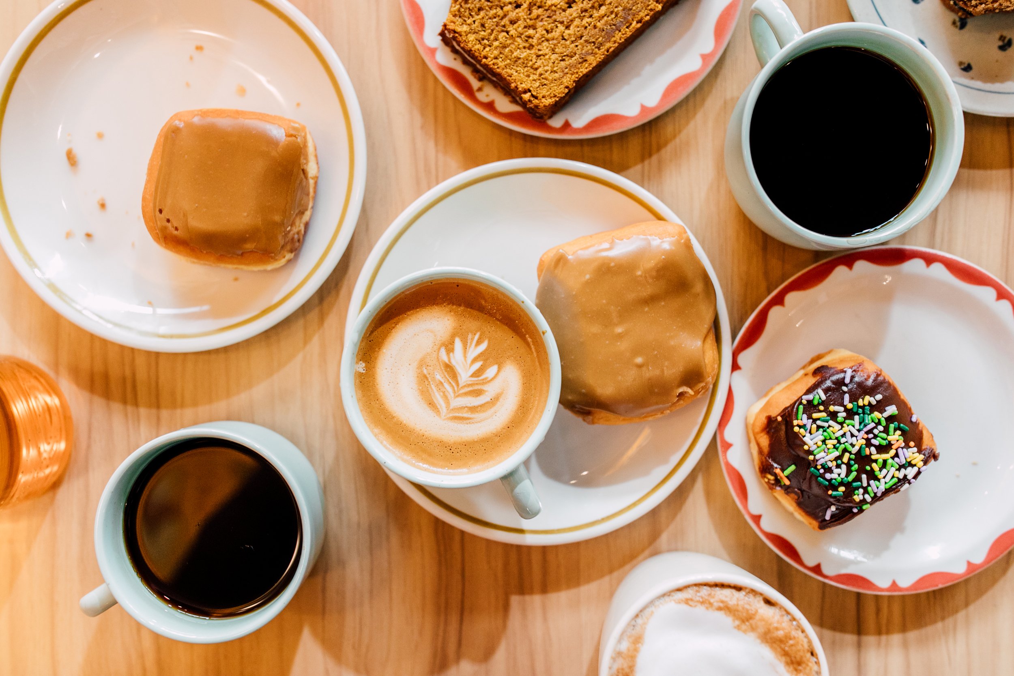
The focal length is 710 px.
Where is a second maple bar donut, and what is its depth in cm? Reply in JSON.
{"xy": [631, 322], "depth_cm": 32.2}
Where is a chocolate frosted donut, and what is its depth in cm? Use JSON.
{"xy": [838, 439], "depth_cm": 33.0}
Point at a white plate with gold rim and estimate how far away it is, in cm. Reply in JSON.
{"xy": [510, 252], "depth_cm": 35.0}
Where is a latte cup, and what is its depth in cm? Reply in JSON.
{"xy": [454, 480], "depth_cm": 30.1}
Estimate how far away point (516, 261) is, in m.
0.351
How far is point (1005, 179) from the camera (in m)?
0.370
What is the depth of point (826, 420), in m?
0.330
